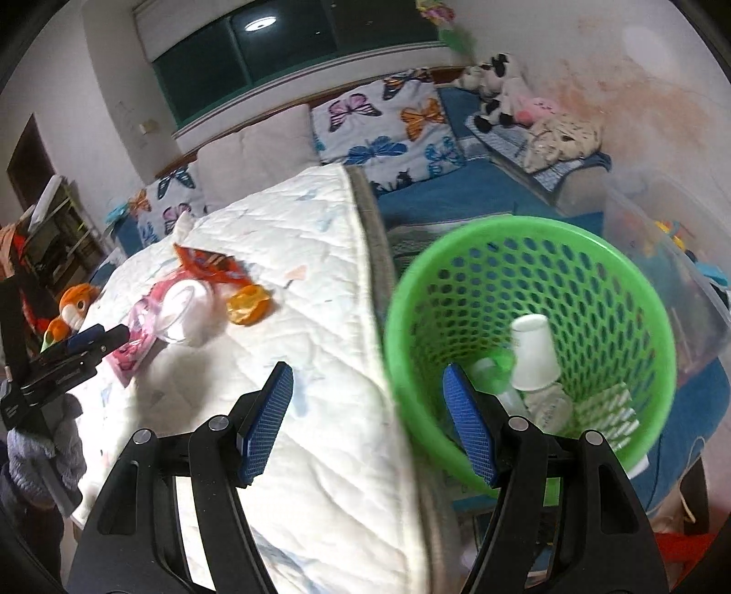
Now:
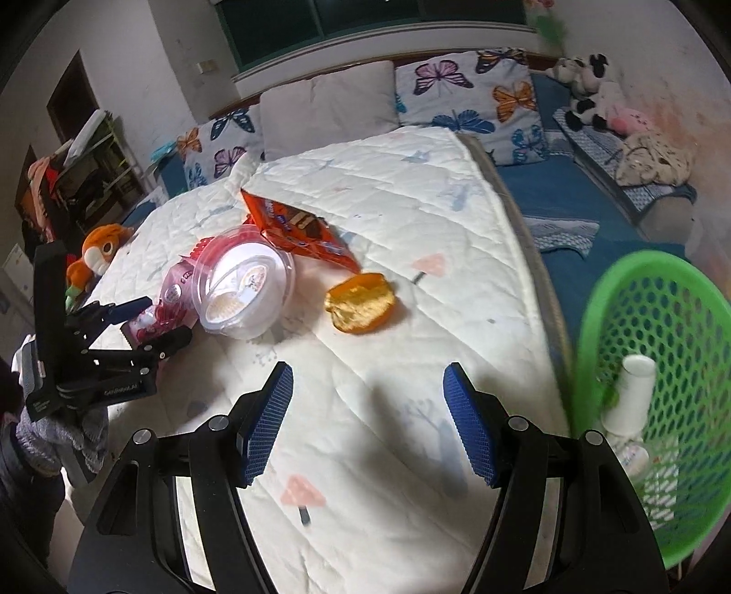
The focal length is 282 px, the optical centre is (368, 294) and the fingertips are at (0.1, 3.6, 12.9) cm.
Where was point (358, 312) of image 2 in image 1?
[247, 312]
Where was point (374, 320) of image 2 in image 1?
[252, 313]
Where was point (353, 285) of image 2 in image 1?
[240, 294]
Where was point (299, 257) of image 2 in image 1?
[216, 285]
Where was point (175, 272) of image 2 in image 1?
[138, 306]
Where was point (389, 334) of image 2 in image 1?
[266, 322]
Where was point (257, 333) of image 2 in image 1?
[189, 339]
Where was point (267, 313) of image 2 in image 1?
[193, 324]
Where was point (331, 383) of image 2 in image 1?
[232, 359]
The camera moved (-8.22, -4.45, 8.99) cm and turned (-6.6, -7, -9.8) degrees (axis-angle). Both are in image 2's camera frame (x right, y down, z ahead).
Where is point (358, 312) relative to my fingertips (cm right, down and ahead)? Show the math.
In image 1: (247, 312)
Lens distortion: too large to triangulate
Depth: about 18.3 cm
Right of the camera = (x - centre x) * depth / focal length = (358 - 368) * 18.3 / 282 = -0.6 cm
Down from the camera = (y - centre y) * depth / focal length = (312 - 294) * 18.3 / 282 = 1.2 cm
From the fingertips = (right, down, depth) - fingertips = (-0.6, 1.2, 18.3) - (0.1, 3.6, 12.9) = (-0.7, -2.4, 5.4) cm
Would the fingertips close on that exact spot? no
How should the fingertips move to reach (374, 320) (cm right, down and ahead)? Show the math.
In image 1: (252, 313)
Lens distortion: too large to triangulate
Depth: about 17.9 cm
Right of the camera = (x - centre x) * depth / focal length = (374 - 368) * 17.9 / 282 = 0.4 cm
Down from the camera = (y - centre y) * depth / focal length = (320 - 294) * 17.9 / 282 = 1.7 cm
From the fingertips = (right, down, depth) - fingertips = (0.4, 1.7, 17.9) - (0.1, 3.6, 12.9) = (0.3, -1.9, 5.0) cm
Would the fingertips close on that exact spot? no
